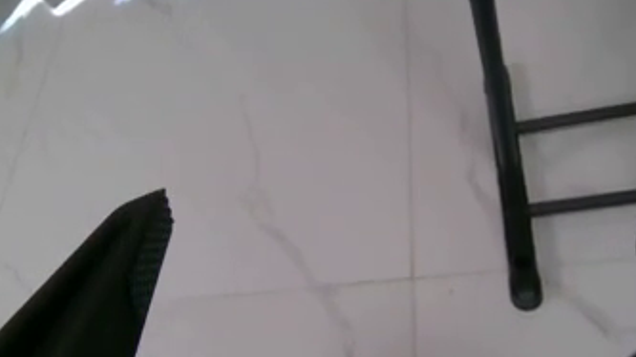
How far away from the viewer does the spot at [35, 31] sit (centimeters)? No need to be exact.
148
What distance separates the spot at [411, 39] from the camera (centimeters)? No need to be exact.
111
Give the depth of the spot at [487, 73] relative to the camera. (Unit: centimeters) No need to be exact.
71
If I'm looking through this camera, how far away is the spot at [232, 291] (centimeters)? No need to be exact.
95
Report the depth value at the spot at [224, 327]. (Unit: centimeters) No need to be exact.
92
Say the depth of the spot at [178, 2]. (Unit: centimeters) No need to be exact.
137
Depth of the spot at [77, 62] from the viewer (centimeters)? No need to be exact.
137
Roughly how far is the spot at [35, 31] from the spot at [178, 2] in the actual scene (centimeters)? No need to be exact.
36
